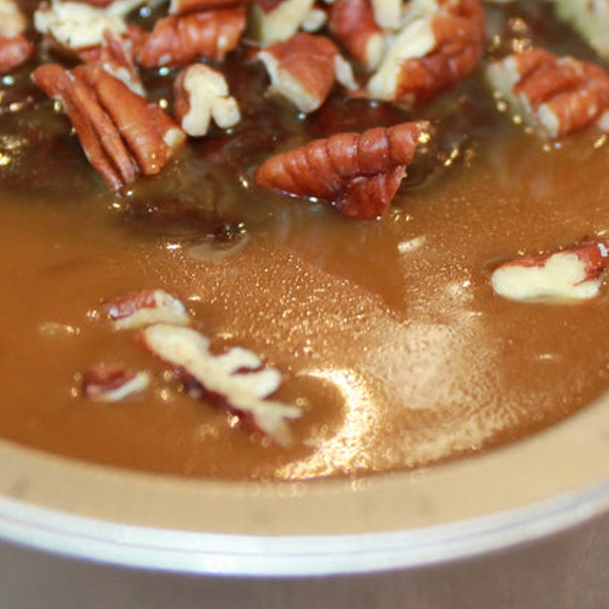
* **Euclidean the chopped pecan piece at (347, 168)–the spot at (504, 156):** 2.2 cm
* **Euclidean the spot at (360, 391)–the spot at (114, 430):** 2.4 cm
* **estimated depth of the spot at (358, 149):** 22.3 cm
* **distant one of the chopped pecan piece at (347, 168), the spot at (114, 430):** The chopped pecan piece at (347, 168)
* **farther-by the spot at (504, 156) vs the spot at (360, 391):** 3.6 cm
